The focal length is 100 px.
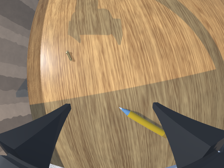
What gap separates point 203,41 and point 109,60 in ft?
0.912

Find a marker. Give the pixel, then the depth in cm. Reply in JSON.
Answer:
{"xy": [144, 122], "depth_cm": 20.5}

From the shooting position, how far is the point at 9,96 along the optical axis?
378 mm

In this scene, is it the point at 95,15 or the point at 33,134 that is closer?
the point at 33,134

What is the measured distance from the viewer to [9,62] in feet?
1.306

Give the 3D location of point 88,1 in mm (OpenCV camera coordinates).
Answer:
(-80, -281, 263)

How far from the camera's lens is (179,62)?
0.208 metres

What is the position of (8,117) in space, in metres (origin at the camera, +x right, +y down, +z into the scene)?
(-0.580, 0.185, 0.341)

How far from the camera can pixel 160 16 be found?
0.219 m

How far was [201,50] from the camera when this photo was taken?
0.194 m

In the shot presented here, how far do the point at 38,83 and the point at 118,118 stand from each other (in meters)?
0.282

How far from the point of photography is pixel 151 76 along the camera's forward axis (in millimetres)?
221

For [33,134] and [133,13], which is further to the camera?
[133,13]

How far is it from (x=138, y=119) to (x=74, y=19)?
33.7 cm

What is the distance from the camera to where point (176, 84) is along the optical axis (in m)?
0.208

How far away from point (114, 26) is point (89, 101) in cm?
20.4

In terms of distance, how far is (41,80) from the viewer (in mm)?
283

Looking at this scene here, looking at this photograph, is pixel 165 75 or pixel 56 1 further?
pixel 56 1

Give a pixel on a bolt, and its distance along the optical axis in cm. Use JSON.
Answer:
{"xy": [68, 56], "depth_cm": 25.6}
